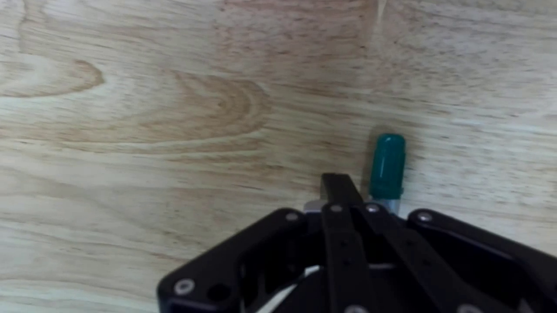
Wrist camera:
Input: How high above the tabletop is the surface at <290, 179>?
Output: 0.0 cm.
